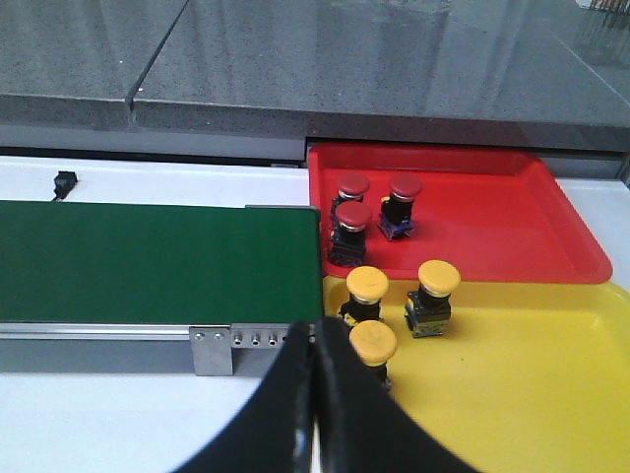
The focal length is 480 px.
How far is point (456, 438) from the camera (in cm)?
40.2
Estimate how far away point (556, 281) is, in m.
0.500
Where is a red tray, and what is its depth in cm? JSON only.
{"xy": [493, 214], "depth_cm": 62.5}
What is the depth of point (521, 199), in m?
0.653
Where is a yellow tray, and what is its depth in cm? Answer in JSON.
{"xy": [522, 389], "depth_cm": 43.9}
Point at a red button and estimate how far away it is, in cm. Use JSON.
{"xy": [352, 214], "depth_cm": 49.5}
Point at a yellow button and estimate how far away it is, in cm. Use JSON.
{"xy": [372, 339], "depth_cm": 38.2}
